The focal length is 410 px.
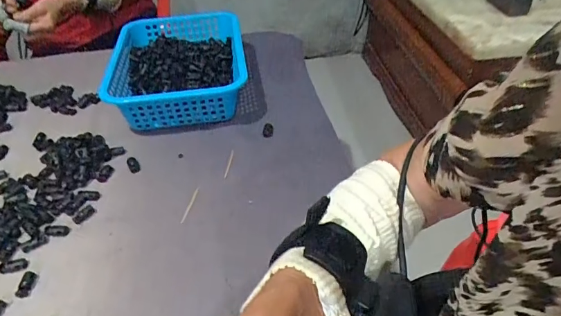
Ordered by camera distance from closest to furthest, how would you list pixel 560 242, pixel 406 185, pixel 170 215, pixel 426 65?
pixel 560 242 → pixel 406 185 → pixel 170 215 → pixel 426 65

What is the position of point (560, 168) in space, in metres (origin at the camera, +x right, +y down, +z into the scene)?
(0.146, 0.005, 0.213)

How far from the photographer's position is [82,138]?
62.3cm

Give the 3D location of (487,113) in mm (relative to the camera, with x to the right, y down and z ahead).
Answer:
(123, -26, 244)

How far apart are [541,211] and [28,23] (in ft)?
3.141

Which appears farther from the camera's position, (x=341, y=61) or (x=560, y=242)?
(x=341, y=61)

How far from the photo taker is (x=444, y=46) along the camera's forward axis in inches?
47.92

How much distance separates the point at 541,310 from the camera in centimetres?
27.0

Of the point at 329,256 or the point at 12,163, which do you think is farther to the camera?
the point at 12,163

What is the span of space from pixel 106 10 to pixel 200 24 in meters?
0.340

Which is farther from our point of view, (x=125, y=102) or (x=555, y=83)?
(x=125, y=102)

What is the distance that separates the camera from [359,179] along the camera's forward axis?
308 mm

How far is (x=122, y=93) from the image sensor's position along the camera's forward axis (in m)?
0.655

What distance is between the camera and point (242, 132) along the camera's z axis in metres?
0.639

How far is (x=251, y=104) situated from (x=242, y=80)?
0.249ft

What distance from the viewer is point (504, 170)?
0.239m

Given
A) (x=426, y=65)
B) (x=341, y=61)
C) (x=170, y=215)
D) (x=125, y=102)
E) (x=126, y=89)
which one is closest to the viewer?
(x=170, y=215)

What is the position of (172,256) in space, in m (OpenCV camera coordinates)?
(-0.128, 0.116, 0.481)

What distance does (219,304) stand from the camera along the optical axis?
432mm

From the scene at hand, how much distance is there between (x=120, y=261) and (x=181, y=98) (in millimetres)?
251

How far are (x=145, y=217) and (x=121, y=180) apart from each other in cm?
8.4

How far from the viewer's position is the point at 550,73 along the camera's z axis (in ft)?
0.687

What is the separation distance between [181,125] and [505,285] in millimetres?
508
